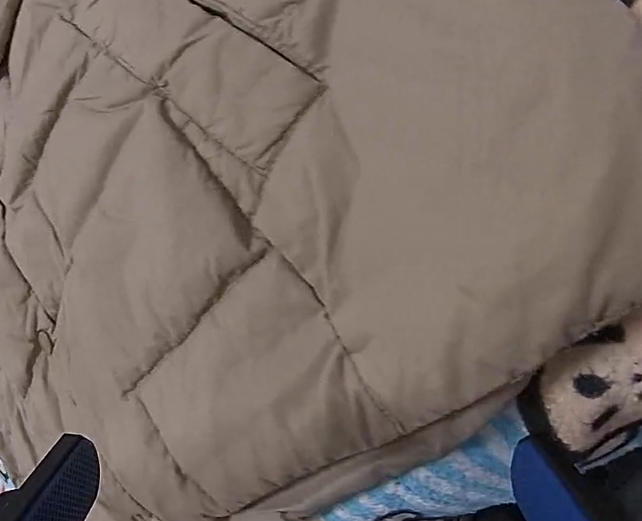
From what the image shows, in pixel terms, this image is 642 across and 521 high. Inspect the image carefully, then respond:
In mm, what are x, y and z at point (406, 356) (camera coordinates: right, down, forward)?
(23, 26, 129)

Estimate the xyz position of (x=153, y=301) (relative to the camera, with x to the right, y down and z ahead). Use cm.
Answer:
(-6.6, 1.6, 18.4)

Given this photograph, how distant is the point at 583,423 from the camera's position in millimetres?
138

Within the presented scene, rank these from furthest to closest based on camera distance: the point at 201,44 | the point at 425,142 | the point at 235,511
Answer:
1. the point at 235,511
2. the point at 201,44
3. the point at 425,142

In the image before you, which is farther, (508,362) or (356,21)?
(356,21)

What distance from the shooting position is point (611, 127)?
8.6 cm

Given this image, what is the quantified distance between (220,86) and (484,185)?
100mm

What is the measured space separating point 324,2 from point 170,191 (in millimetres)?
87

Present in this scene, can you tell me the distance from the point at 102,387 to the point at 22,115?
0.154 metres

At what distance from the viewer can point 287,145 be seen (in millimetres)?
154

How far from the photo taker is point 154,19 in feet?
0.566

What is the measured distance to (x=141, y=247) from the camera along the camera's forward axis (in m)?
0.185

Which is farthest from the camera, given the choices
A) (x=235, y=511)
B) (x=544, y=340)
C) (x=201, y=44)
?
(x=235, y=511)

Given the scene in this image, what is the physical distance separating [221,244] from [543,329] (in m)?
0.108

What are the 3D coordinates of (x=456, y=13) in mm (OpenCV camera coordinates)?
(35, -65, 112)

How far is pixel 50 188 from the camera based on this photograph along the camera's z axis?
21.3cm

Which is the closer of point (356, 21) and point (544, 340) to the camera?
point (544, 340)

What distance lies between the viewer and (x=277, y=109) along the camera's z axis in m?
0.152

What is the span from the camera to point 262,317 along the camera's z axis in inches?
6.33

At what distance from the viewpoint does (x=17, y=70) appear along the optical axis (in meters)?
0.242

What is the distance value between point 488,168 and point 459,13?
0.043 m

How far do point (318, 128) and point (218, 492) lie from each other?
148mm

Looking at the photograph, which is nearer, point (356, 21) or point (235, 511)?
point (356, 21)
